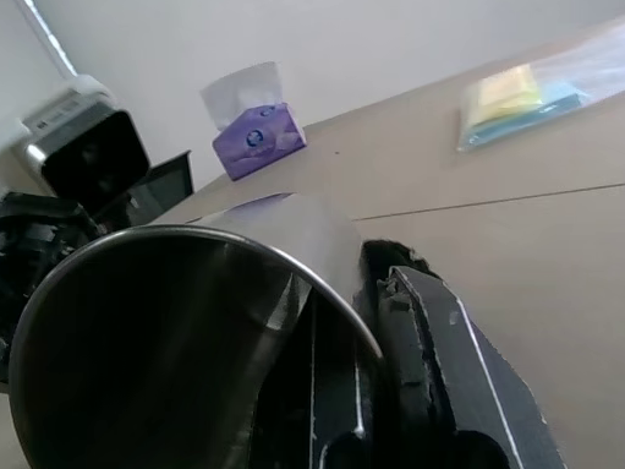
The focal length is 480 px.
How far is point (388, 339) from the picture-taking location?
68 millimetres

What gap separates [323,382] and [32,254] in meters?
0.134

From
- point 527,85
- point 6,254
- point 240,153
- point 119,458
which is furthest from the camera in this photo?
point 240,153

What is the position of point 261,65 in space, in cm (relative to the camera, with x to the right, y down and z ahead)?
(-7.5, -24.6, 70.1)

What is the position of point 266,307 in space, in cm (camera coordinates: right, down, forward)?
(-1.2, 2.0, 13.0)

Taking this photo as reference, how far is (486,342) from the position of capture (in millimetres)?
66

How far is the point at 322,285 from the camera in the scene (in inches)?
2.53

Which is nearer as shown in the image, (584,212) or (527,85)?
(584,212)

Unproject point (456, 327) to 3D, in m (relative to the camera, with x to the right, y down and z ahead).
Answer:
(0.021, 0.013, 0.068)

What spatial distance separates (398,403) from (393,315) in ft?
0.048

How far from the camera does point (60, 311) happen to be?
2.90 inches

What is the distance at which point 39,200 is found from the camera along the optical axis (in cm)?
16.5

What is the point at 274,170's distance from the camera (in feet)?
2.139

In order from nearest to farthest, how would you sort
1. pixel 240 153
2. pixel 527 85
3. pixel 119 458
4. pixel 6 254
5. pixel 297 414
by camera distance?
1. pixel 297 414
2. pixel 119 458
3. pixel 6 254
4. pixel 527 85
5. pixel 240 153

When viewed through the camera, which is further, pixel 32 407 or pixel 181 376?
pixel 181 376

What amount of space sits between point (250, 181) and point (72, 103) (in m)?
0.471

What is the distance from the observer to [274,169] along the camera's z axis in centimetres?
66.0

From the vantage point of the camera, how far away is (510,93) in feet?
1.261

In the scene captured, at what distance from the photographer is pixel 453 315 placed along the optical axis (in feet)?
0.231

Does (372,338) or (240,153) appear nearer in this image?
(372,338)

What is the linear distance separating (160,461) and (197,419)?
0.038 feet

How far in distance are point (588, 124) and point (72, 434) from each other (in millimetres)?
308

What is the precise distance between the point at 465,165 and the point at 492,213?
9.0 centimetres
